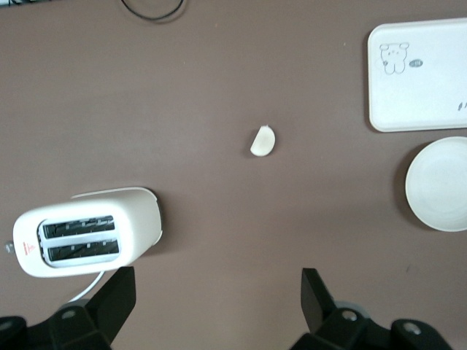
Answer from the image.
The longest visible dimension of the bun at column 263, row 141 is 6.4 cm.
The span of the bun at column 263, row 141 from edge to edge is 4.4 cm.
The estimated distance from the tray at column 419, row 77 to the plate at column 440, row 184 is 23.1 cm.
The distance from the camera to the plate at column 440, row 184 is 60.5 cm.
